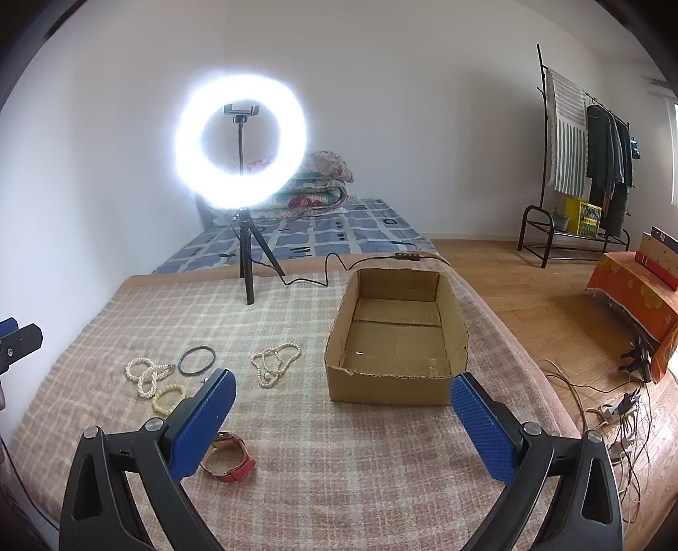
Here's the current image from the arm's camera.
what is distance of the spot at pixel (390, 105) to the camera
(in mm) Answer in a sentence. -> The range from the camera to the spot at pixel (390, 105) is 1360 mm.
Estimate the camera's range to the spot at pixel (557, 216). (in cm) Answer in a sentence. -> The camera is separated from the spot at pixel (557, 216) by 134.5 cm.
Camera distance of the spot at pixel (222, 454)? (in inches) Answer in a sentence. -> The z-distance from the camera to the spot at pixel (222, 454) is 9.3 in.
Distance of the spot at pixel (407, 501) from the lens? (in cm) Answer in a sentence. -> Along the camera's viewing axis, the spot at pixel (407, 501) is 18.8 cm out.
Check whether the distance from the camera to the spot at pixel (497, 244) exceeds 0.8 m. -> Yes.
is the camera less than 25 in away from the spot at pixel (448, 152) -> No.
